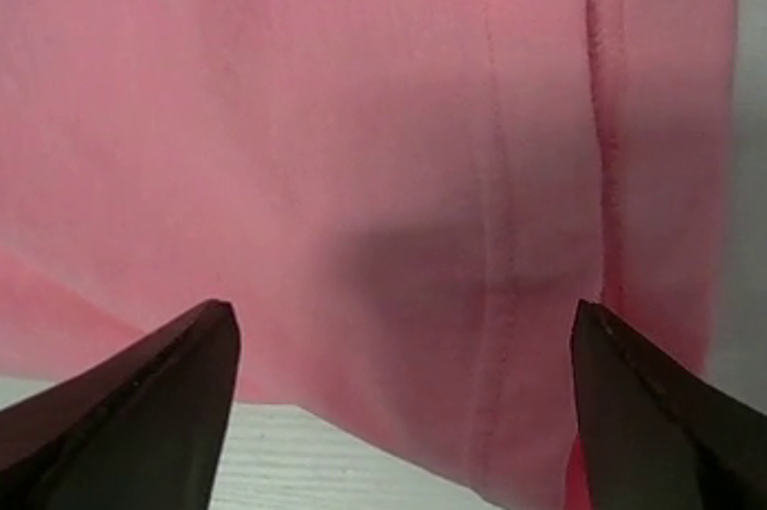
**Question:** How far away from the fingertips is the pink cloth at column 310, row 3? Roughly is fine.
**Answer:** 6 centimetres

